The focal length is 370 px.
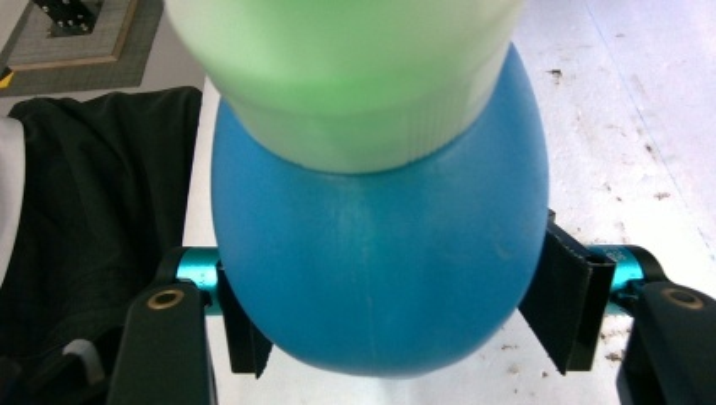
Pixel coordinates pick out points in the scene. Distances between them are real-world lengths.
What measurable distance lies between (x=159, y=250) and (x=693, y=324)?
0.283 m

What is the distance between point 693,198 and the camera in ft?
0.677

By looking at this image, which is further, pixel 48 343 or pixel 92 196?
pixel 92 196

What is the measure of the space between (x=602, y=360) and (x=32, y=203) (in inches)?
14.24

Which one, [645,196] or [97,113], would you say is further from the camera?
[97,113]

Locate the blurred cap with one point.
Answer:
(355, 76)

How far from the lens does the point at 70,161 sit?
266mm

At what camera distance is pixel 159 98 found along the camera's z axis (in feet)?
1.046

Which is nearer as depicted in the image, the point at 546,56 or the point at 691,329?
the point at 691,329

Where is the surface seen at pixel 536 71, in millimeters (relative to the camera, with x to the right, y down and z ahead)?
(124, -91, 253)

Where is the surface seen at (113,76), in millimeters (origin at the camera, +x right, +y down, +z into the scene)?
(-835, -430, 1249)

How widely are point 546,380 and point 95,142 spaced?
33.6cm

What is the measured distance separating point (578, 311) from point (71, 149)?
329 mm

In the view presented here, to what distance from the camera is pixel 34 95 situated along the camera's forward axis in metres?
1.248

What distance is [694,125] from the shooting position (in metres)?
0.224

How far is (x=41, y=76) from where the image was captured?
50.54 inches

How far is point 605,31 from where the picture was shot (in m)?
0.262

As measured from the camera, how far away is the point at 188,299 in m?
0.071

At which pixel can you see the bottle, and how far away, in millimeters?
(372, 253), 58 millimeters
